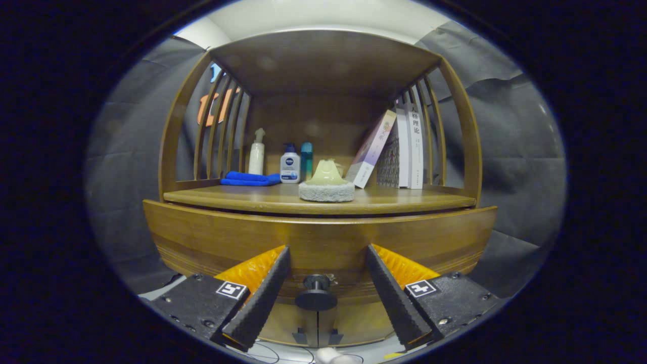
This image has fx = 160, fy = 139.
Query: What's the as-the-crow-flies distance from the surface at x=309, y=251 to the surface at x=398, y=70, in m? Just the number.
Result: 0.498
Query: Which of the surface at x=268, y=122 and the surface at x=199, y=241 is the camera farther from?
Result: surface at x=268, y=122
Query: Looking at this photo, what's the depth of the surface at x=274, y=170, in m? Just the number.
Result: 0.523
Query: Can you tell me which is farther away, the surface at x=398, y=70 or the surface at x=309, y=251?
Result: surface at x=398, y=70
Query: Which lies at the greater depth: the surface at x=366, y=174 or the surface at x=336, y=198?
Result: surface at x=366, y=174
